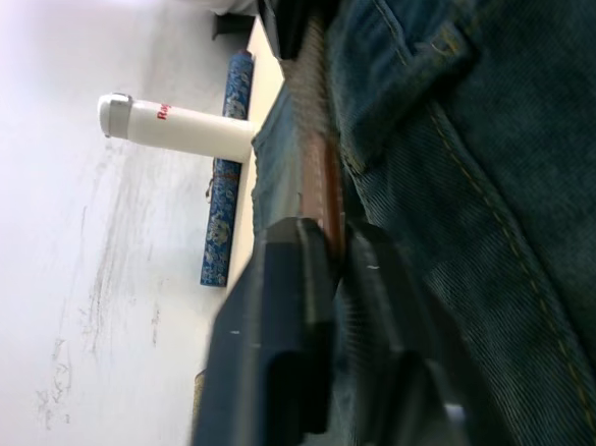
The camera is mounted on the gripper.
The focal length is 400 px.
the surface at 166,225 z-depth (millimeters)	701
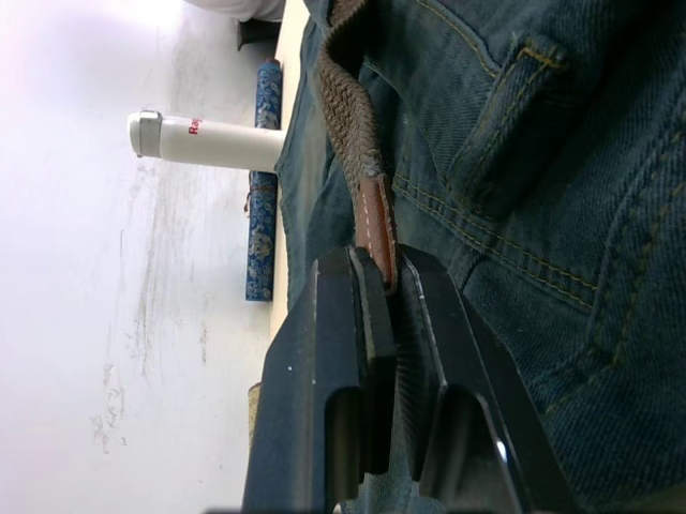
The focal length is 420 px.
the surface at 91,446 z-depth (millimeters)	549
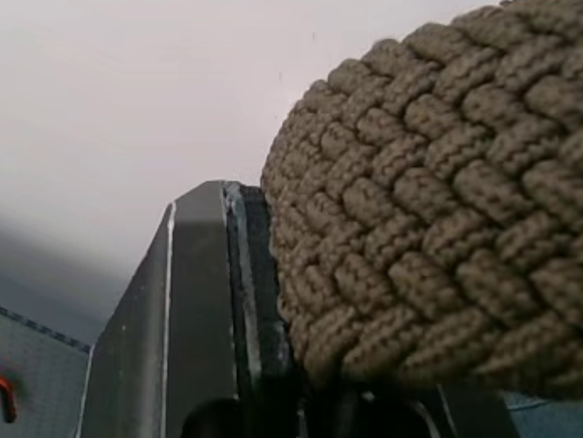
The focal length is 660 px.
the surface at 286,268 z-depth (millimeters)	66
